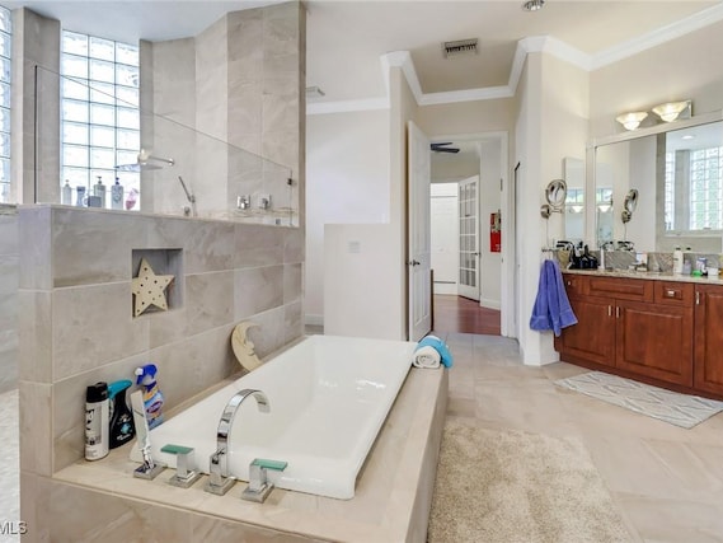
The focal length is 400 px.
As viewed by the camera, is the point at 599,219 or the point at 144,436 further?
the point at 599,219

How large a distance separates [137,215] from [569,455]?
2267mm

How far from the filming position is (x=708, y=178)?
3167 millimetres

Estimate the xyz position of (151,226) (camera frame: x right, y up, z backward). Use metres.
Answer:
(-0.80, 0.17, -1.50)

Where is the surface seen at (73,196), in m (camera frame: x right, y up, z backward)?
(-1.13, 0.29, -1.52)

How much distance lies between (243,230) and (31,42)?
2597mm

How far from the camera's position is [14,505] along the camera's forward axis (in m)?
1.57

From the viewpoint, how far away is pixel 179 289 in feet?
5.42

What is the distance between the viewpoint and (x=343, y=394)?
2384 millimetres

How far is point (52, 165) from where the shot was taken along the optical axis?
1.62 metres

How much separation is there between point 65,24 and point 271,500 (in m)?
3.97

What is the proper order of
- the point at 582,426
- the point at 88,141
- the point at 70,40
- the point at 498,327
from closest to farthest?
the point at 88,141 → the point at 582,426 → the point at 70,40 → the point at 498,327

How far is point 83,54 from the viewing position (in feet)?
10.8

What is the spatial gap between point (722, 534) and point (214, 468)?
184cm

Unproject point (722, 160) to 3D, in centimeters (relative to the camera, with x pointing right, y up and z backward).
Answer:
(269, 82, -309)

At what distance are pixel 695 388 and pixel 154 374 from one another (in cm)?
332

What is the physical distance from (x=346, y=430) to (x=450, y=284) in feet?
22.5

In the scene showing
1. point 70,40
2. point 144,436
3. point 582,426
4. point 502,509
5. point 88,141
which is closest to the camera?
point 144,436

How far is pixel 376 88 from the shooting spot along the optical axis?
14.9 feet

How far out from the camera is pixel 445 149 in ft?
22.1

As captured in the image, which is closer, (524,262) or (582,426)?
(582,426)

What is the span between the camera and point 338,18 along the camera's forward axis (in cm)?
310

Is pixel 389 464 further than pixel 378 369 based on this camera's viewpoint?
No
